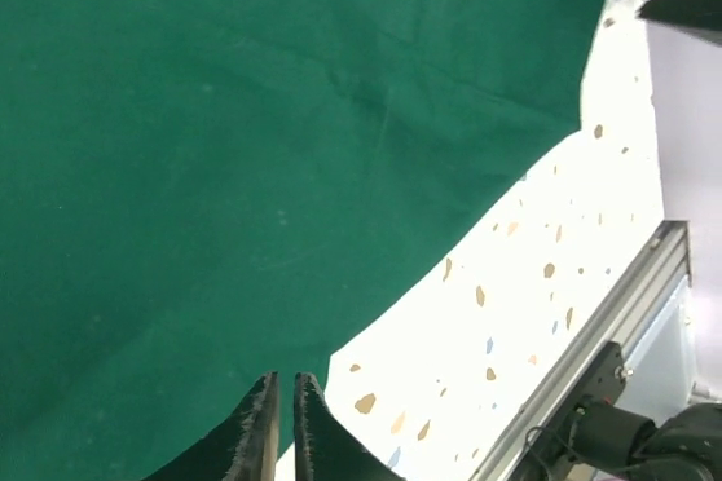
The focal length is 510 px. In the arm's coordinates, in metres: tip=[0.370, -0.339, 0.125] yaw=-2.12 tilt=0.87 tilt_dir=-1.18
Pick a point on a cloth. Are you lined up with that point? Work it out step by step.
Cloth: pixel (180, 173)
Spot straight below the gripper: (174, 320)
Offset right in the picture ~ 0.009 m
Offset up in the picture ~ 0.063 m
Picture right, in the arm's axes = (cos(yaw), sin(yaw)) = (cos(-2.12), sin(-2.12)) = (-0.522, -0.853)
Picture up, in the arm's axes = (-sin(yaw), cos(yaw)) = (0.853, -0.522)
Move = offset right * picture right + offset up * picture up = 0.009 * (-0.522, -0.853) + 0.063 * (0.853, -0.522) = (0.049, -0.041) m
Target = tip + move = (0.370, -0.339) + (0.049, -0.041) = (0.419, -0.380) m
Length of the move = sqrt(0.049**2 + (-0.041)**2) = 0.064 m
Lined up (within 0.02 m)? 0.064 >= 0.02, so no
